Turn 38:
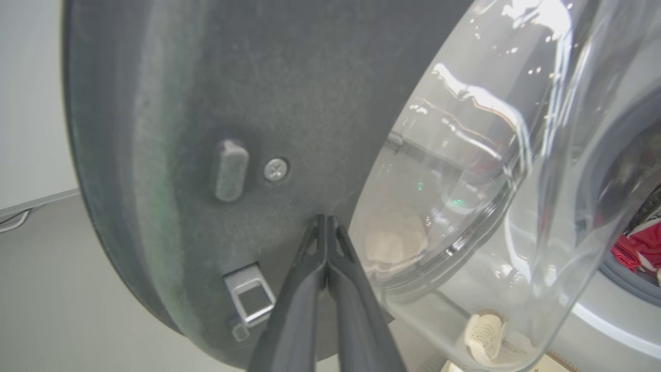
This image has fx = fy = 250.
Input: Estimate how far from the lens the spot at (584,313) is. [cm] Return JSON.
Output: {"value_cm": 38.4}
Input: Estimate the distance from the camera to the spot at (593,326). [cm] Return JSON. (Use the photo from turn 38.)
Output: {"value_cm": 37.8}
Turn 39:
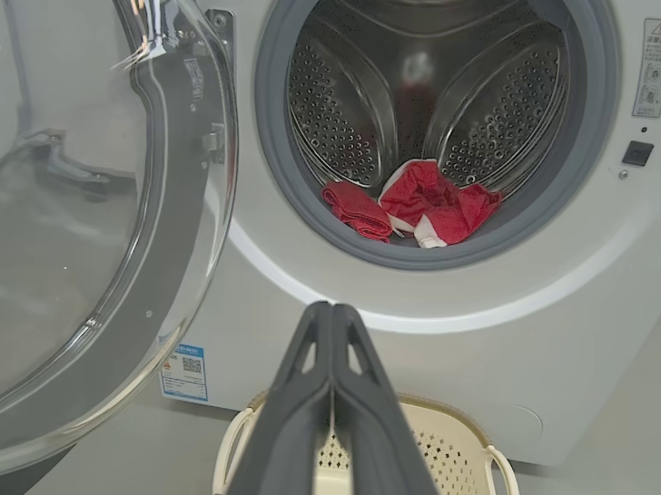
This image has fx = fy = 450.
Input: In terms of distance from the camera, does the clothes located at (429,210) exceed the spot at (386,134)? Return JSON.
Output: {"value": false}
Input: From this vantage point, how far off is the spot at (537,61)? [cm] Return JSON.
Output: {"value_cm": 61.0}
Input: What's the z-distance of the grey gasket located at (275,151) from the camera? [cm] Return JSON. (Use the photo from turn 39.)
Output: {"value_cm": 45.5}
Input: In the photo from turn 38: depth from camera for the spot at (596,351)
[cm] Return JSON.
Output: {"value_cm": 38.2}
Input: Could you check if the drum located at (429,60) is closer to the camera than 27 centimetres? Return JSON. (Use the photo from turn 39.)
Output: {"value": false}
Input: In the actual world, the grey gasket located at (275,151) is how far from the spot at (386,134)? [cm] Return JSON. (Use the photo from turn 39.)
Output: {"value_cm": 29.9}
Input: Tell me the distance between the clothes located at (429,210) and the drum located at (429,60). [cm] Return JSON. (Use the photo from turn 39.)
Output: {"value_cm": 26.9}
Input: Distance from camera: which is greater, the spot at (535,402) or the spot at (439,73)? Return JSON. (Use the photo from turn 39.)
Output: {"value": "spot at (439,73)"}
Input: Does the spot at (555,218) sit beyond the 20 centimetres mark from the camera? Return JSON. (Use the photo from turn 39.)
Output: {"value": true}
